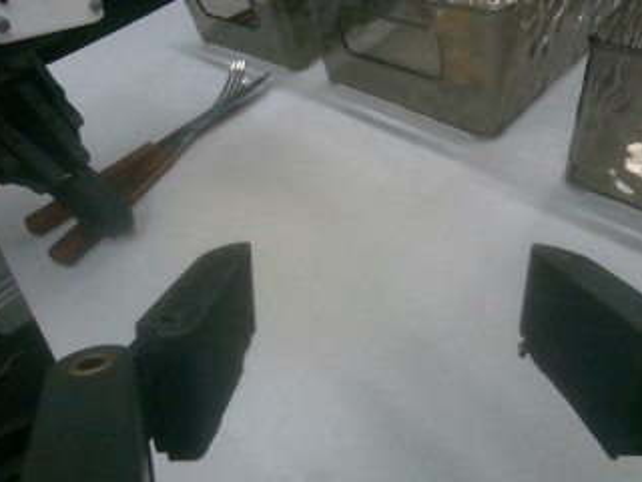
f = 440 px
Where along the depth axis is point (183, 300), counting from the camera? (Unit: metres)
About 0.076 metres.
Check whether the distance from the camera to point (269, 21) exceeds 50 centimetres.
No.
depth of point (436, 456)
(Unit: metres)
About 0.156 metres.
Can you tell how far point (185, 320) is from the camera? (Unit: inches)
About 2.8 inches.
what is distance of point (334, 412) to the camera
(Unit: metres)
About 0.176 metres.
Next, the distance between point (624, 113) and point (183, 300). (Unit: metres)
About 0.190 metres.
